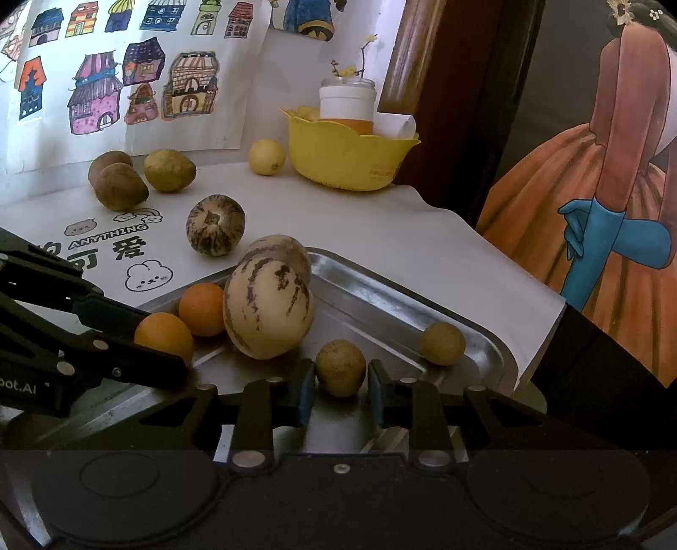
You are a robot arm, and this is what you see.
Find the depth of the surface at (274, 220).
[A] 0.626 metres [B] 0.326 metres [C] 1.204 metres [D] 0.170 metres
B

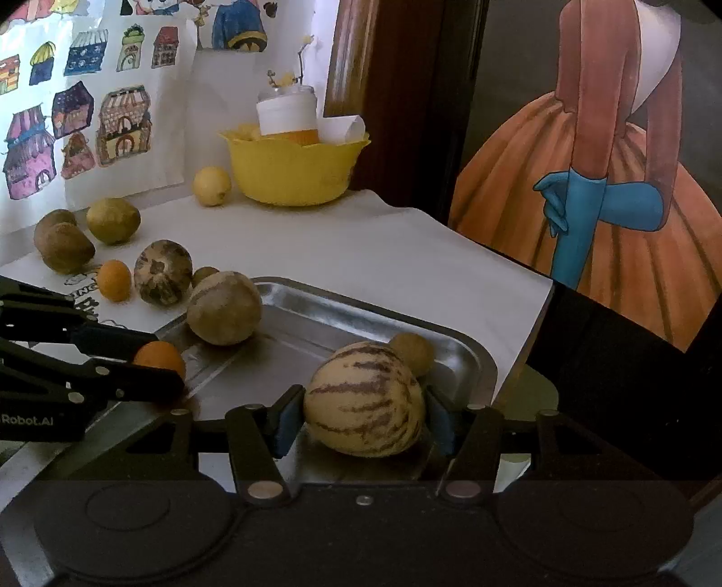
Find the depth of the surface at (162, 253).
[A] 0.218 metres [B] 0.036 metres [C] 0.066 metres [D] 0.120 metres
A

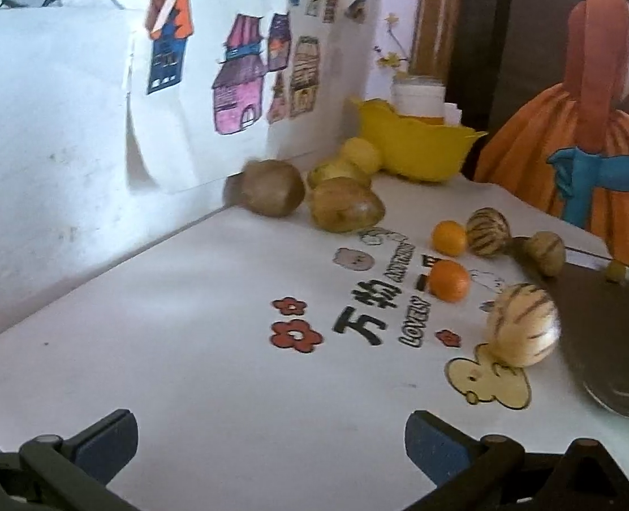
Find the depth of the surface at (554, 46).
[A] 1.206 metres [B] 0.745 metres
B

